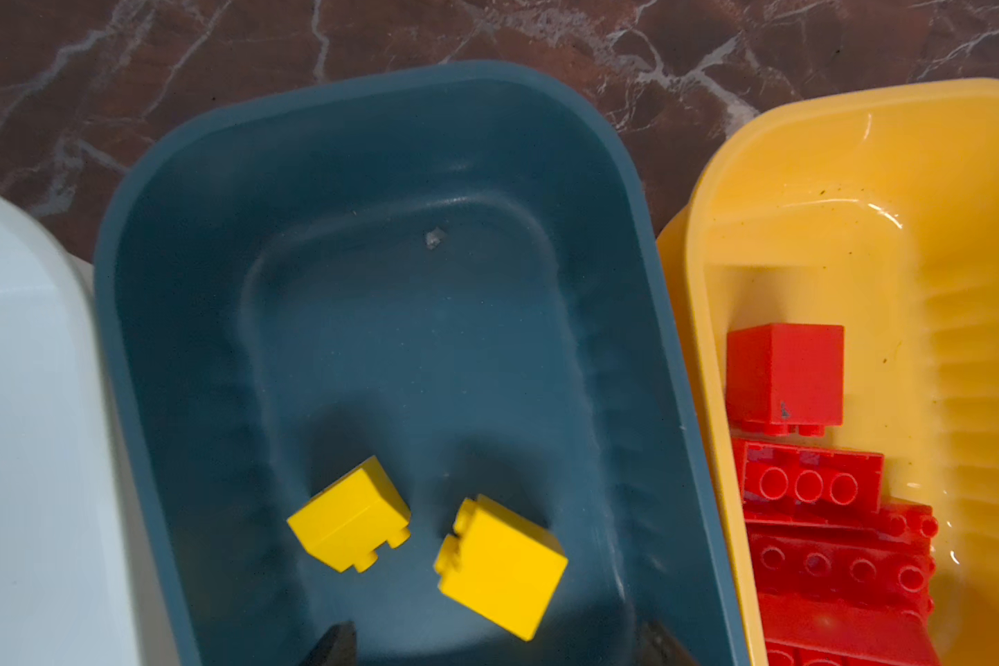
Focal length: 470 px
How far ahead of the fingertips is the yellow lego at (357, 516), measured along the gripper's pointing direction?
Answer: About 0.071 m.
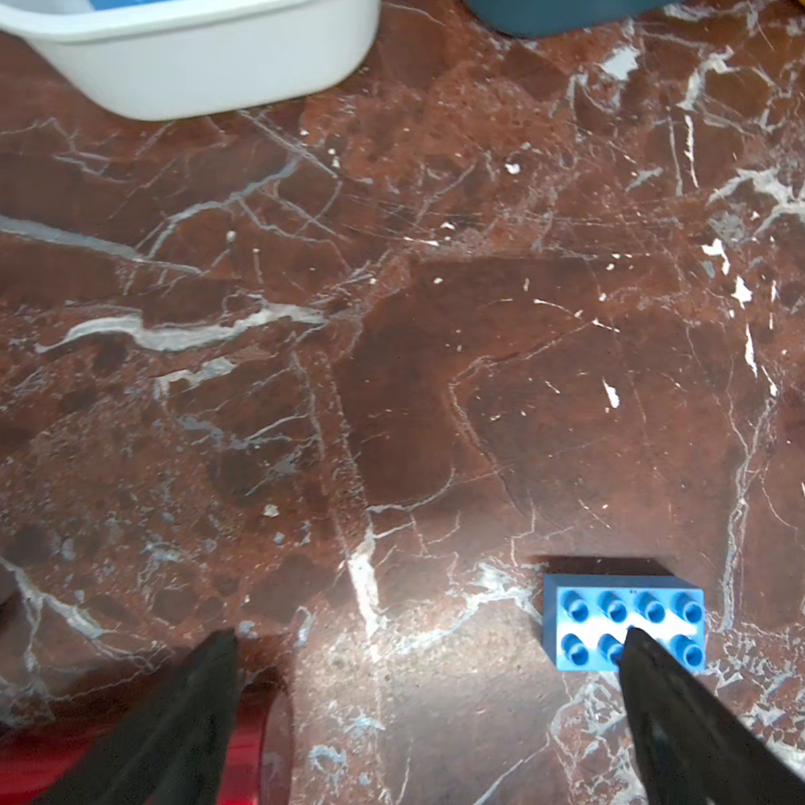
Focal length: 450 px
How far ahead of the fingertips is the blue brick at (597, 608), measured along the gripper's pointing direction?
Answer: About 0.070 m.
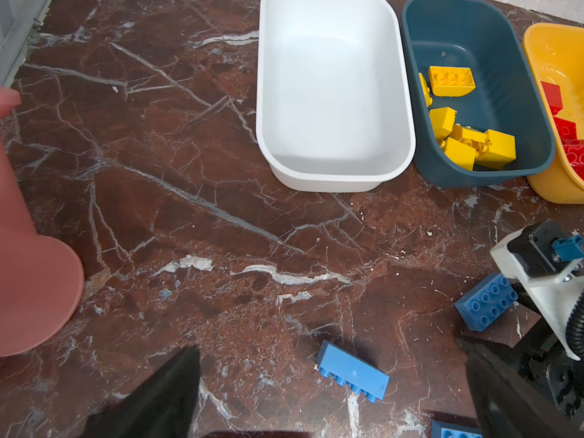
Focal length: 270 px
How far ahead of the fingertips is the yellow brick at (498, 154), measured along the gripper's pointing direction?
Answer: About 0.270 m.
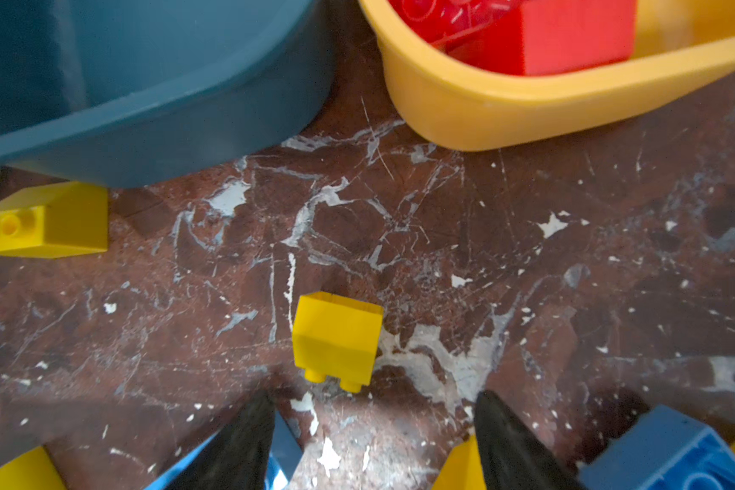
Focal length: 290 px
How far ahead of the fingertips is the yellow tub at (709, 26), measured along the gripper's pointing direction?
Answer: About 0.087 m.
